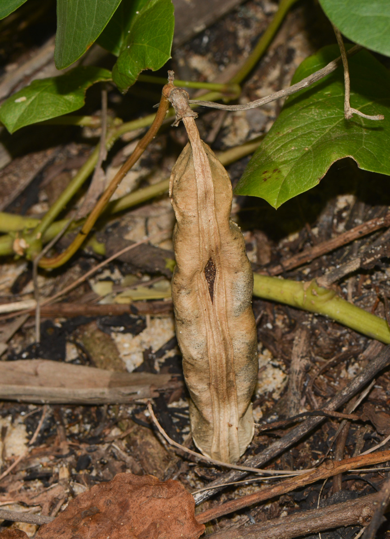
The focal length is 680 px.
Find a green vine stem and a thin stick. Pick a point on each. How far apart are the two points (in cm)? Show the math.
Green vine stem: at (111, 188), depth ≈ 25.6 cm
Thin stick: at (286, 90), depth ≈ 20.8 cm
Offset in the image plane ≈ 6.4 cm
Depth offset = 25.6 − 20.8 = 4.8 cm
Straight-line distance = √(offset in the image plane² + depth offset²) = √(6.4² + 4.8²) = 8.0 cm
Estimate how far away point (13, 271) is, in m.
0.306
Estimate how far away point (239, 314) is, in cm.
20.8
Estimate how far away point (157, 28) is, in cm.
22.6
